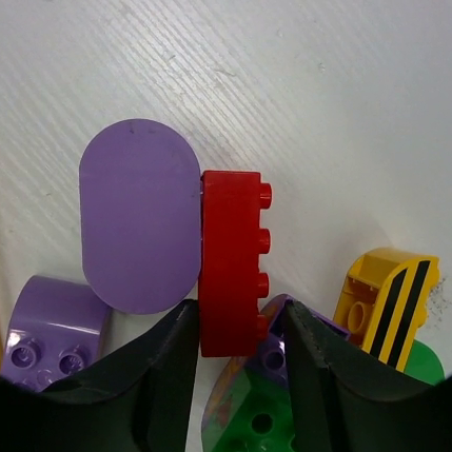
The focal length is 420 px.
Moving from the printed purple brick @ <59, 316> to the green brick @ <249, 431>, does the horizontal pixel coordinate increase? Answer in JSON.
Answer: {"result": "yes"}
If things can only be pushed leftward in the camera's view, which of the printed purple brick @ <59, 316> or the green brick @ <249, 431> should be pushed to widen the gap between them? Answer in JSON.
Answer: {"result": "the printed purple brick"}
To centre the purple rounded brick @ <139, 169> in the frame, would a left or right pan of the camera help? Answer in JSON.
Answer: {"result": "left"}
